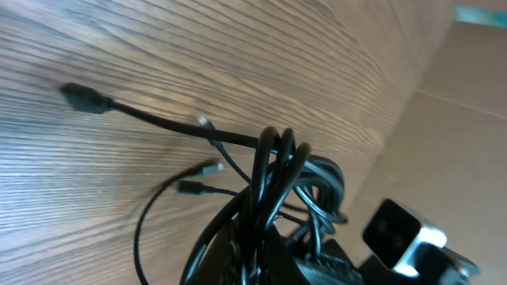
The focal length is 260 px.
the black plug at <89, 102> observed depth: 18.5 cm
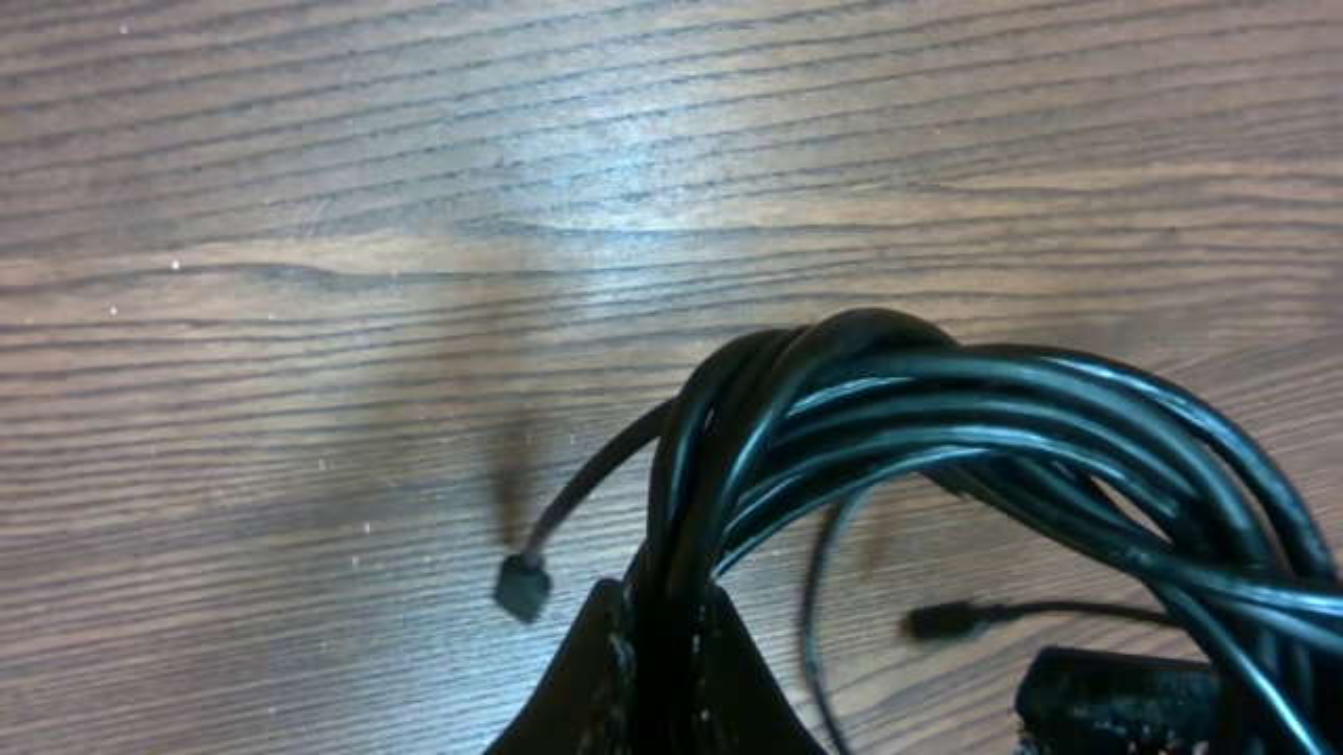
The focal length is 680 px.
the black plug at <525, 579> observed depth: 21.3 cm
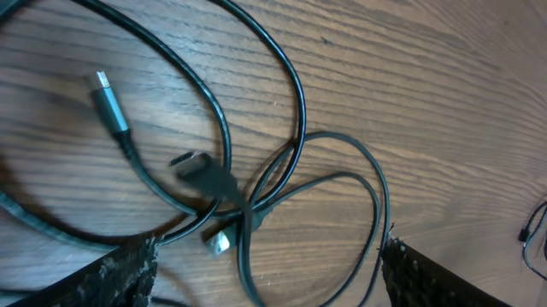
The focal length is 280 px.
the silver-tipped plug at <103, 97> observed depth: 12.8 cm
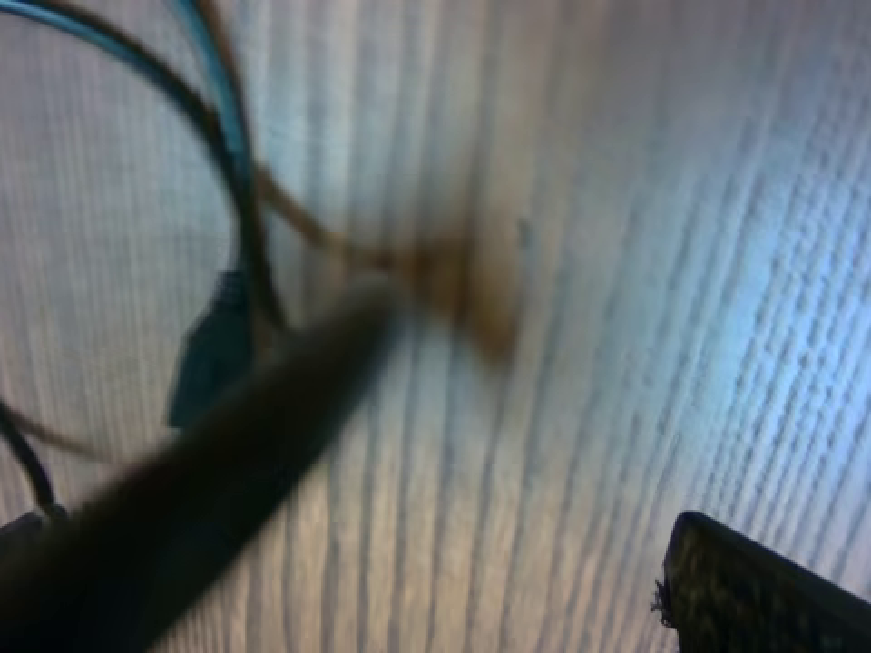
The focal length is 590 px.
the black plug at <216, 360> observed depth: 14.4 cm
